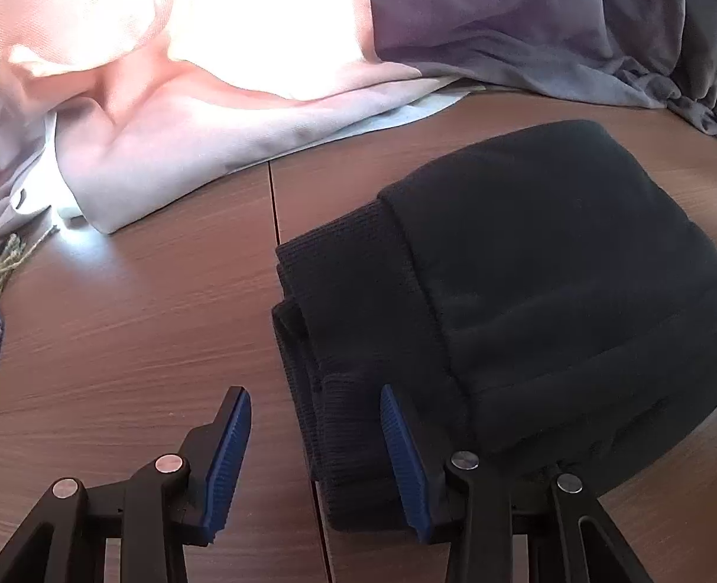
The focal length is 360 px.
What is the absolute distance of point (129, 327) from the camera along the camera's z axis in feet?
0.64

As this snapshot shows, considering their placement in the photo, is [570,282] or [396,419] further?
[570,282]

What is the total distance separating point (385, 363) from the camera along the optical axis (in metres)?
0.12

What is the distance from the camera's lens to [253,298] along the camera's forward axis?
20.1 cm

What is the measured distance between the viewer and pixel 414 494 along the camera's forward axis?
7.3 centimetres

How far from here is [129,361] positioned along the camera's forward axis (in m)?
0.18

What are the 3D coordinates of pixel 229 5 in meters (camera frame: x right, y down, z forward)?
(-0.093, -0.228, 0.206)

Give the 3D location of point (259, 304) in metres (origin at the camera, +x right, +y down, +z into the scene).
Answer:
(-0.056, 0.007, 0.198)

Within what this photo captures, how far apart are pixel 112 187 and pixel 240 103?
0.13 metres

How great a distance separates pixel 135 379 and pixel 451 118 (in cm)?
33.8

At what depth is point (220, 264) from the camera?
0.721 ft

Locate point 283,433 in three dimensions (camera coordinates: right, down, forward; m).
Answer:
(-0.033, 0.064, 0.153)

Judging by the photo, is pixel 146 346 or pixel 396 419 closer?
pixel 396 419

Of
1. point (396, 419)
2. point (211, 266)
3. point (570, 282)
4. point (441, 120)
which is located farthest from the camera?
point (441, 120)

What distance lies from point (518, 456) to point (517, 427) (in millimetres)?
13

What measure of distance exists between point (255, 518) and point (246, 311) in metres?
0.11

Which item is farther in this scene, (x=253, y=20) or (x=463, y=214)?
(x=253, y=20)

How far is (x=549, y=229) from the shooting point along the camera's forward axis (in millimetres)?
130

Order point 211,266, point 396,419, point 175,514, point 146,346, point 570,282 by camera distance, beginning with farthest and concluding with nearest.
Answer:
1. point 211,266
2. point 146,346
3. point 570,282
4. point 396,419
5. point 175,514

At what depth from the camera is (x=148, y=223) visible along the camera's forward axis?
0.838 feet

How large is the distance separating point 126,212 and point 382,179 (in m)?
0.20

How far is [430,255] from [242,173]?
0.21 metres

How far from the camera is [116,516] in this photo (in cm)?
5.4
